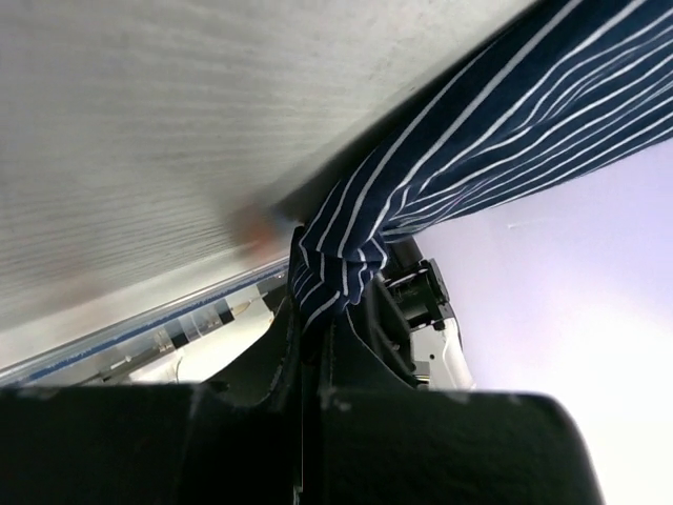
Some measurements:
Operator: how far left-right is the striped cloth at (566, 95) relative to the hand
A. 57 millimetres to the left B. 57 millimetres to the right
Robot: B
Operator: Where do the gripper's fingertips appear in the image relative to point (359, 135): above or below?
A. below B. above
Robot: A
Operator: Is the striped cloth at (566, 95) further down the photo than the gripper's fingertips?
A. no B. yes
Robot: A
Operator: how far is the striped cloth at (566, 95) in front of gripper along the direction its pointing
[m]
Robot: 0.006 metres
